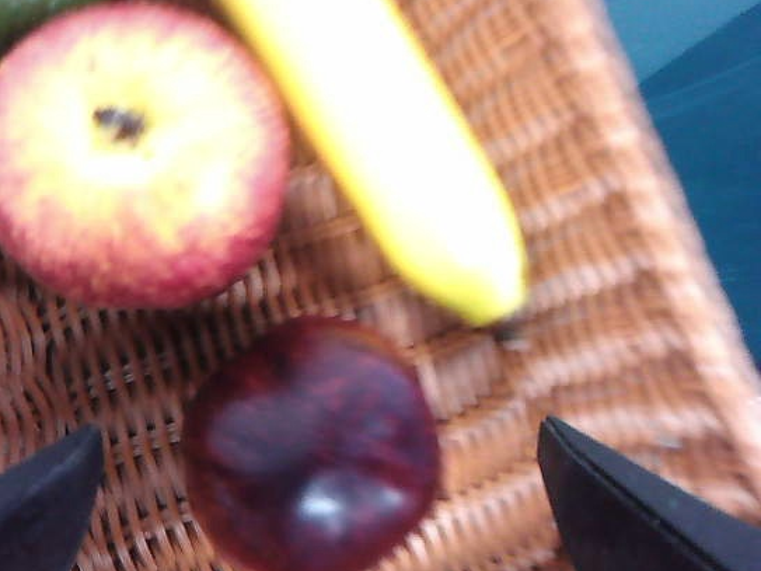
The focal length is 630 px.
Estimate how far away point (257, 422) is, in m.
0.131
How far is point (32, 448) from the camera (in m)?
0.165
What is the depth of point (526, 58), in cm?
17.0
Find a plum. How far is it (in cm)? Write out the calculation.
Position in the image: (314, 448)
Endpoints: (209, 539), (415, 370)
Apparent size = √((415 − 209)² + (539 − 370)²) = 266 px
Physical size ≈ 5.8 cm
Distance = focal length × physical size ÷ apparent size = 630 × 5.8 ÷ 266 = 13.7 cm
